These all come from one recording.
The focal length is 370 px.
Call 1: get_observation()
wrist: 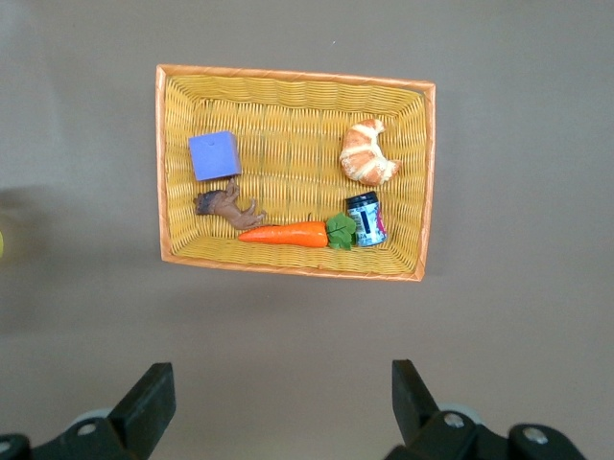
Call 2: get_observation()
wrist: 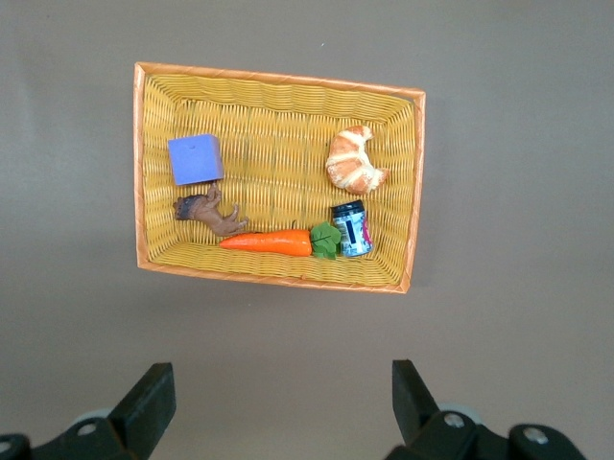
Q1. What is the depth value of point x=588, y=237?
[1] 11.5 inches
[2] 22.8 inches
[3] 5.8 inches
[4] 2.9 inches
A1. [2]

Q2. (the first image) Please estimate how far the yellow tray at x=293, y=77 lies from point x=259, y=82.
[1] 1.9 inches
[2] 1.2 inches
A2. [1]

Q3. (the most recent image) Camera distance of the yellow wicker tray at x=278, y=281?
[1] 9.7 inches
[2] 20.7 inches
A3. [2]

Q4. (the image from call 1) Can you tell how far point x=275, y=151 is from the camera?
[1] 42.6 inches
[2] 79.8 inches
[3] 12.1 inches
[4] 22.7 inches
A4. [4]

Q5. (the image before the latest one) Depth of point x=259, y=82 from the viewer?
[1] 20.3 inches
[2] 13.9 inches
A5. [1]

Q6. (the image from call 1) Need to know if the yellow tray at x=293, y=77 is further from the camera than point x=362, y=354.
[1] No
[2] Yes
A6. [1]

